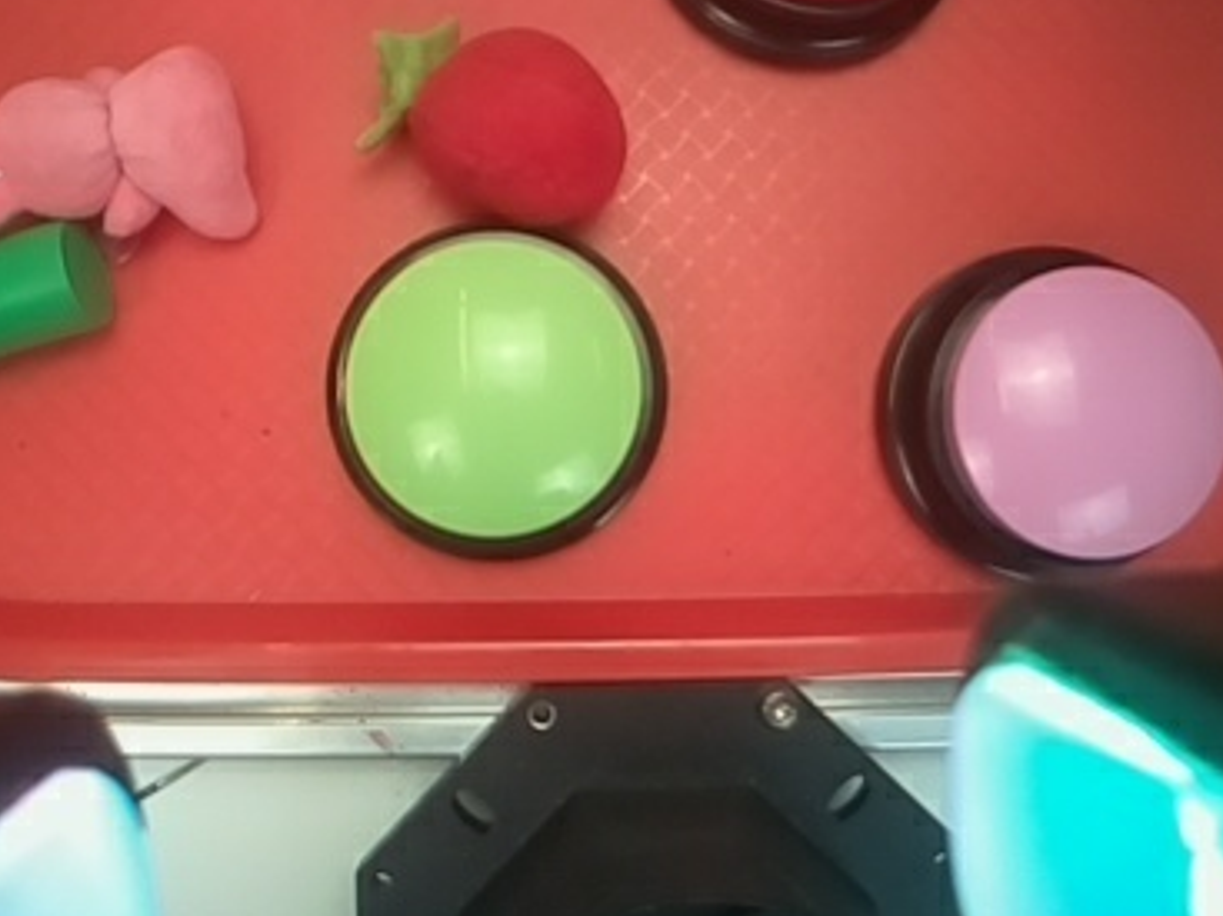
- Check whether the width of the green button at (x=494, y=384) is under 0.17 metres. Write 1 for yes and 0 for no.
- 1
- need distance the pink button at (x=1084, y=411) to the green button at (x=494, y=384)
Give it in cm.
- 14.1 centimetres
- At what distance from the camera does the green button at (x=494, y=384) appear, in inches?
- 10.3 inches
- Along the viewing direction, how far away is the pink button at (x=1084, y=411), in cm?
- 26.0 centimetres
